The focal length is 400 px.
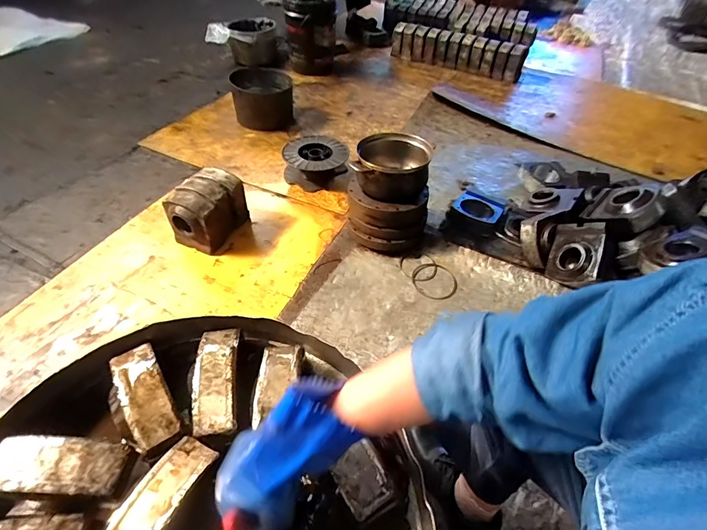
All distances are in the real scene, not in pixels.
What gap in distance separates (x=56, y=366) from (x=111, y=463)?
68.2 cm

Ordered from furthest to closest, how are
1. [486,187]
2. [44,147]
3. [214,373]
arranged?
1. [44,147]
2. [486,187]
3. [214,373]

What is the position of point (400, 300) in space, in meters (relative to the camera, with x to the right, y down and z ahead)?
(0.137, 0.102, 1.151)

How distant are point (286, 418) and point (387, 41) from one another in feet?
8.112

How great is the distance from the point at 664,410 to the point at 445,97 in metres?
1.937

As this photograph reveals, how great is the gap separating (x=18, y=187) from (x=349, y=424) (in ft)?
5.956

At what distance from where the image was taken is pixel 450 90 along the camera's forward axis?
2.028 m

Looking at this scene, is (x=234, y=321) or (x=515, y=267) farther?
(x=515, y=267)

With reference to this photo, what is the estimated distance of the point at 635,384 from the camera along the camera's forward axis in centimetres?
24.0

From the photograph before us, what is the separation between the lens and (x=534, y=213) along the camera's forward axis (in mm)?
1387

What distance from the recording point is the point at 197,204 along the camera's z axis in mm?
1179

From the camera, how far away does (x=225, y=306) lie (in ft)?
3.754

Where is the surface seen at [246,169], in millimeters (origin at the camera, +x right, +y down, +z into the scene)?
(-421, -376, 1564)

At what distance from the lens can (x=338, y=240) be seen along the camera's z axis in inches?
49.63

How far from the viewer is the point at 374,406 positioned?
39.2cm

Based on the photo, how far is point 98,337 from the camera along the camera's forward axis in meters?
1.056

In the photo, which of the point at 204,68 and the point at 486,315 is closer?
the point at 486,315

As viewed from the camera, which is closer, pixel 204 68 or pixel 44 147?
pixel 44 147

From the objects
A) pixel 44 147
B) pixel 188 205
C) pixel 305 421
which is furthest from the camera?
pixel 44 147

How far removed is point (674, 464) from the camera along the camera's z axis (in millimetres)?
237

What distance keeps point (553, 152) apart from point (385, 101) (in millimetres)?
820

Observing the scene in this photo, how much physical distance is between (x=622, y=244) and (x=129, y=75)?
8.349 ft

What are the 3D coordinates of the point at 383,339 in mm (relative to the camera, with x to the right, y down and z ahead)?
(80, 200, 1067)
